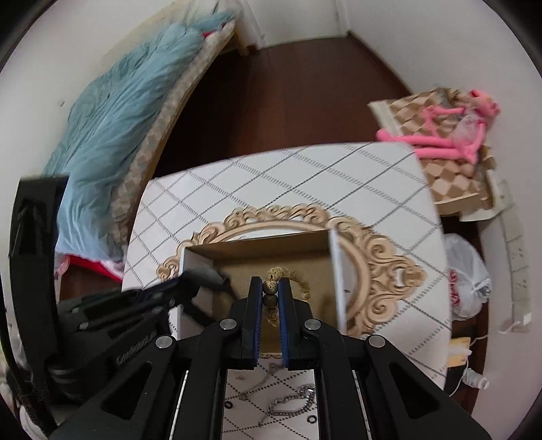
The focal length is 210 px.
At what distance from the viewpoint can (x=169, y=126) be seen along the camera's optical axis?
63.1cm

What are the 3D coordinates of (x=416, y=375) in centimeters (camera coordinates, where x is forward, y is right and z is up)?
(4.1, 4.7, -4.6)

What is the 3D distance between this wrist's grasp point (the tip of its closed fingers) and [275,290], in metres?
0.007

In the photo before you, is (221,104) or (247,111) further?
(221,104)

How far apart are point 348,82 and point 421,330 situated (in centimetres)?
138.5

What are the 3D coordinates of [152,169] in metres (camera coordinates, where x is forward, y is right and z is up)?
(0.598, -0.390, 0.202)

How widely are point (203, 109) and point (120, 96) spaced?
84.8 centimetres

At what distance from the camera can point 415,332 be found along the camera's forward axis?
0.19 m

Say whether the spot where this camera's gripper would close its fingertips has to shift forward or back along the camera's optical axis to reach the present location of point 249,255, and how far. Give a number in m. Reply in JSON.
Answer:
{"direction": "forward", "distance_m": 0.144}

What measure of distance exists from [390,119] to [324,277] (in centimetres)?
64.0

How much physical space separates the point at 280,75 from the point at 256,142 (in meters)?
0.72

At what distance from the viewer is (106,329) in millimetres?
81

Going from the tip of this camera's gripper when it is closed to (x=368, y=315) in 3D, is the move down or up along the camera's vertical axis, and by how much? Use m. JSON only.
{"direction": "down", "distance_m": 0.068}

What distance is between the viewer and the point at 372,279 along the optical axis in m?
0.23

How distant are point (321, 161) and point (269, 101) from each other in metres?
1.05

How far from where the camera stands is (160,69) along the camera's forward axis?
0.56 metres

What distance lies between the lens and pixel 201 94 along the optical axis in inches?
55.49

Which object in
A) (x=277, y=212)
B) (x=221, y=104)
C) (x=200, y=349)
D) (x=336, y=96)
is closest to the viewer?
(x=200, y=349)

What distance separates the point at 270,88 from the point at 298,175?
47.92 inches

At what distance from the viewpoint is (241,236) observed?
309mm

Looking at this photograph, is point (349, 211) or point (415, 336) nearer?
point (415, 336)

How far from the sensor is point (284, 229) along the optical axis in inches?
11.55

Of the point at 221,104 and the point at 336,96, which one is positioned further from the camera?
the point at 221,104

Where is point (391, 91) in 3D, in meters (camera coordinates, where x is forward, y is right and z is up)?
(0.903, 0.745, 0.851)

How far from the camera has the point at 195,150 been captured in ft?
3.66

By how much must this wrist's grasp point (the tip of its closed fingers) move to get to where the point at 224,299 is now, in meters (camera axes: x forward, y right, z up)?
(0.146, -0.064, -0.060)

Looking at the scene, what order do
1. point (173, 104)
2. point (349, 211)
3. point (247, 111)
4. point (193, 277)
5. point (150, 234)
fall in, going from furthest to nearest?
point (247, 111)
point (173, 104)
point (150, 234)
point (349, 211)
point (193, 277)
